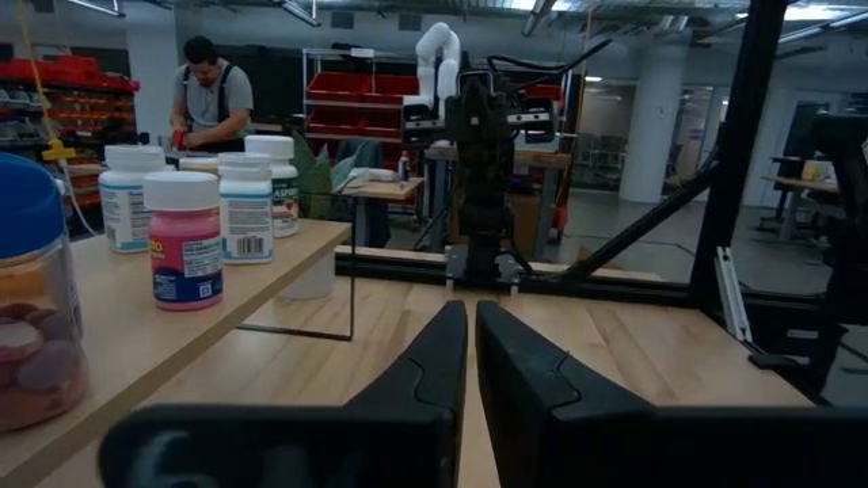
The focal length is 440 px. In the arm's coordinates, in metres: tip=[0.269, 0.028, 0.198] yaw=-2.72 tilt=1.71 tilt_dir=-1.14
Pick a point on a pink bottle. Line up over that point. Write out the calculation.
Pink bottle: pixel (182, 194)
Going straight down, the gripper lands: below the picture
Error right in the picture ≈ -0.154 m
Error up in the picture ≈ 0.140 m
Picture right, in the arm's axes = (cos(yaw), sin(yaw)) = (cos(-2.72), sin(-2.72)) = (-0.912, -0.409)
Picture up, in the arm's axes = (-sin(yaw), cos(yaw)) = (0.409, -0.912)
Move = error right × picture right + error up × picture up = -0.154 × (-0.912, -0.409) + 0.140 × (0.409, -0.912) = (0.198, -0.065) m
Goal = tip + move = (0.269, 0.028) + (0.198, -0.065) = (0.467, -0.037) m
Distance to move = √(0.198² + (-0.065)²) = 0.208 m
Lined up to begin with (within 0.02 m)? 0.208 ≥ 0.02, so no
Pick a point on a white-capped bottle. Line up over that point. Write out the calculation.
White-capped bottle: pixel (246, 171)
Going straight down, the gripper lands: below the picture
Error right in the picture ≈ -0.157 m
Error up in the picture ≈ 0.231 m
Picture right, in the arm's axes = (cos(yaw), sin(yaw)) = (cos(-2.72), sin(-2.72)) = (-0.912, -0.409)
Picture up, in the arm's axes = (-sin(yaw), cos(yaw)) = (0.409, -0.912)
Move = error right × picture right + error up × picture up = -0.157 × (-0.912, -0.409) + 0.231 × (0.409, -0.912) = (0.238, -0.146) m
Goal = tip + move = (0.269, 0.028) + (0.238, -0.146) = (0.507, -0.118) m
Distance to move = √(0.238² + (-0.146)²) = 0.279 m
Lined up to begin with (within 0.02 m)? 0.279 ≥ 0.02, so no
